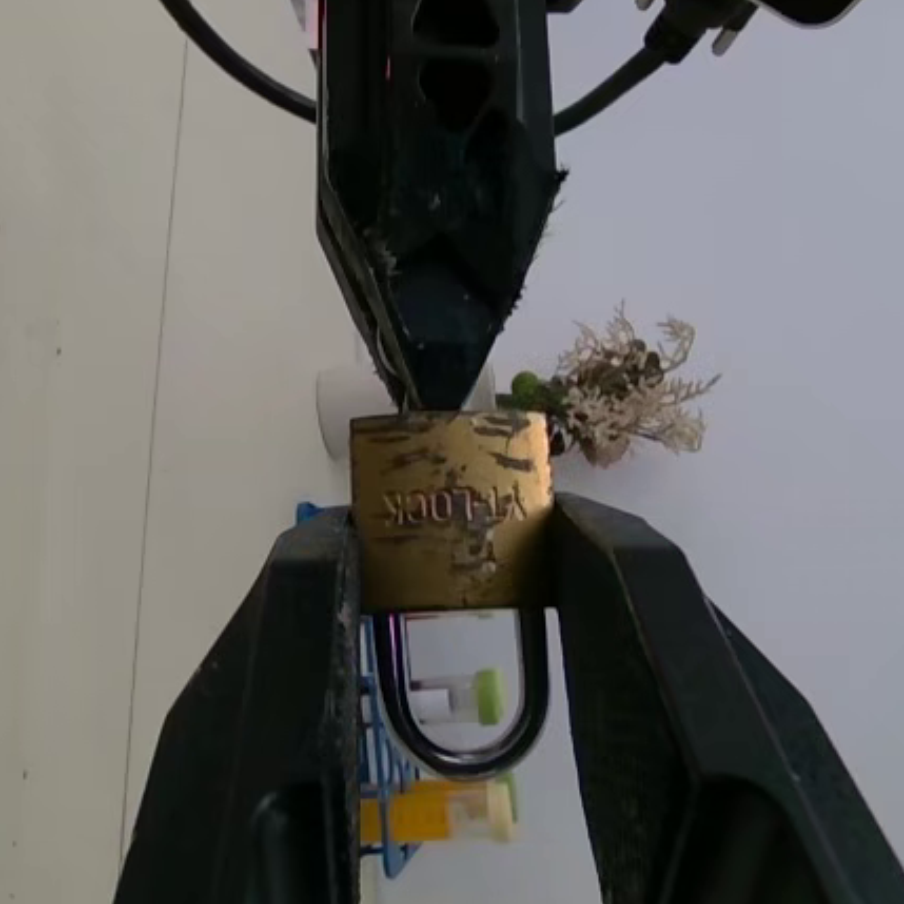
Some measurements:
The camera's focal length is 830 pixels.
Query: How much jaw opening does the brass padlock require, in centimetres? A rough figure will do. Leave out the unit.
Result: 2
